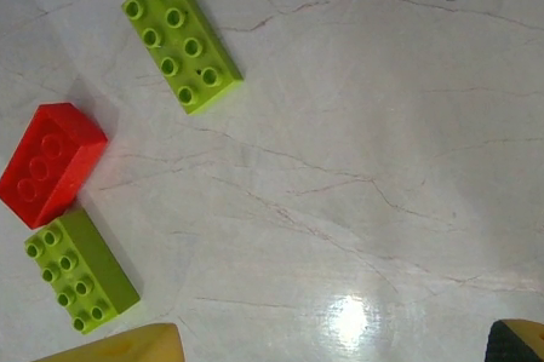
[request] Stitching this image onto the left end of a panorama, would the lime brick at (81, 270) sit nearer the stitch line than the far edge?
[reply] no
[request] If a curtain were drawn across the photo starting from the right edge, would the red brick at (50, 164) be hidden before the centre is?
[reply] no
[request] Where would you grab the red brick at (50, 164), its left or right side, to pull it in toward the middle of the image?
[reply] right
